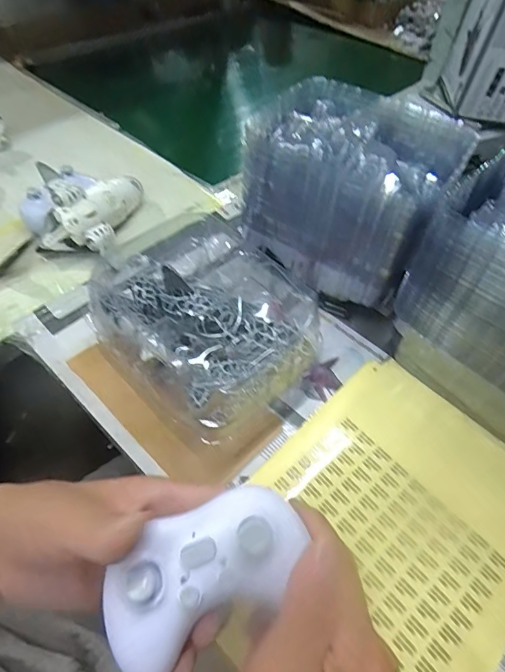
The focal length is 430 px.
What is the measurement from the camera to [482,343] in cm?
38.5

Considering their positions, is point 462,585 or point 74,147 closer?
point 462,585

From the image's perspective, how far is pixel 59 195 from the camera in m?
0.49

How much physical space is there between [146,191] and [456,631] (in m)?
0.60

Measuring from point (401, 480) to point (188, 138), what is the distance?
1396 mm

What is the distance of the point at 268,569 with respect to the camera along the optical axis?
0.718 feet

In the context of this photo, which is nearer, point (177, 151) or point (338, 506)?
point (338, 506)

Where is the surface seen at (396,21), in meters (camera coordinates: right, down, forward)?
(0.370, -0.806, 1.110)

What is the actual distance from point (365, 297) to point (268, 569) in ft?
1.10

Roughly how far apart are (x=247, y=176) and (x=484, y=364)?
30.2 cm

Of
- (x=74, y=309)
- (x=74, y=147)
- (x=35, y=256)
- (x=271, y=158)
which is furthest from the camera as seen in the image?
(x=74, y=147)

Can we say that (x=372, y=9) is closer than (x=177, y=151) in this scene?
Yes

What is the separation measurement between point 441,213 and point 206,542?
0.30m

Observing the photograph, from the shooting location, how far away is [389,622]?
1.049 ft

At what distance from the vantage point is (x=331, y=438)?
0.41 metres

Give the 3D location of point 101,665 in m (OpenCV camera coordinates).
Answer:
(-0.149, 0.325, 0.427)

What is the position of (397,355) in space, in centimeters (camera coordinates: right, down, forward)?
(15.7, 2.1, 46.8)

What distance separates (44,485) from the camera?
25.9 centimetres

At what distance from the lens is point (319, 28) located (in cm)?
106.5

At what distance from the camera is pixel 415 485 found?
389mm

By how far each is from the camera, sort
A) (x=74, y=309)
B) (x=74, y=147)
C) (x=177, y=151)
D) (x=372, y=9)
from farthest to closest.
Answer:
1. (x=177, y=151)
2. (x=372, y=9)
3. (x=74, y=147)
4. (x=74, y=309)

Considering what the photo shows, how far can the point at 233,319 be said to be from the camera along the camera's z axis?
414 millimetres

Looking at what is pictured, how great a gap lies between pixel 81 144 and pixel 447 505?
74.5cm
